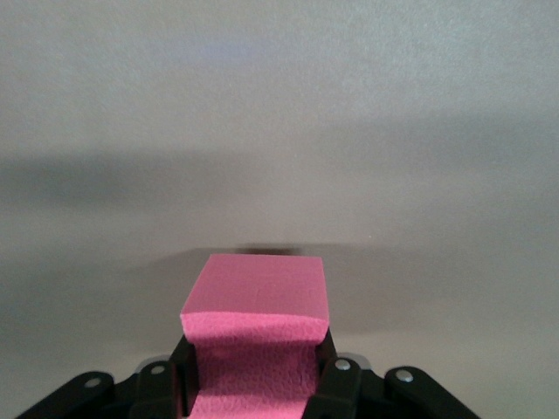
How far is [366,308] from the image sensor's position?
222mm

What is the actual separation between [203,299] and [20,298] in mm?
148

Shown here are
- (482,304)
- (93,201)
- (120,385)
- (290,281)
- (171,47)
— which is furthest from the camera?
(482,304)

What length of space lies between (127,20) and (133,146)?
0.202 feet

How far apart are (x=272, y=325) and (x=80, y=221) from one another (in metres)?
0.137

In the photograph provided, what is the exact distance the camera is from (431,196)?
20.3 centimetres

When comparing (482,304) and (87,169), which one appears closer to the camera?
(87,169)

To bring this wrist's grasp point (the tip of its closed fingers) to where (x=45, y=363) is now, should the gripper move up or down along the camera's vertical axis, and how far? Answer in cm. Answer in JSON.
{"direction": "down", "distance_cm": 4.0}

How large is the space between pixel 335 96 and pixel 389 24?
0.045 metres

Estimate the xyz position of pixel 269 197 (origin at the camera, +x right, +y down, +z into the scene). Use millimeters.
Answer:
(-7, -8, 194)

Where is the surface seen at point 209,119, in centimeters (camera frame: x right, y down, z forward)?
(-3.9, -4.9, 18.1)

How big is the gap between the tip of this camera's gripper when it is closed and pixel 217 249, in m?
0.060

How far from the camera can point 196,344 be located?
13.4cm

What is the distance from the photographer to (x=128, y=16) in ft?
0.538

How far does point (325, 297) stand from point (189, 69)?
0.131 m

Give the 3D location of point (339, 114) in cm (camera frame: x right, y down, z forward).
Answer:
(3.2, -5.3, 18.5)

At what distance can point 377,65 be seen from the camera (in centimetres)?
17.8

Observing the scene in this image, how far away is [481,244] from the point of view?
0.214m

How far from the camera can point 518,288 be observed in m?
0.225

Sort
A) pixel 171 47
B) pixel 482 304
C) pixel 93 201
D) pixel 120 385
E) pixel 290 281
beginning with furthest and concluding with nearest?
1. pixel 482 304
2. pixel 93 201
3. pixel 171 47
4. pixel 290 281
5. pixel 120 385

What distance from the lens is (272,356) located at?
129mm

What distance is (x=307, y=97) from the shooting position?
0.594 ft

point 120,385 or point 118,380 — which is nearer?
point 120,385

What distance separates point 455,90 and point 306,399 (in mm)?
173

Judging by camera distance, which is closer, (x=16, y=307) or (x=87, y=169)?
(x=87, y=169)

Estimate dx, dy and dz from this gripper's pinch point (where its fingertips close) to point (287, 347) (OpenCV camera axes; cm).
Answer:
(1.3, -0.8, -3.6)

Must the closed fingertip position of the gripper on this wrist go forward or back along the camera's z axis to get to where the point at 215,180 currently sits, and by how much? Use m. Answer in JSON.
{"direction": "forward", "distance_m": 0.026}
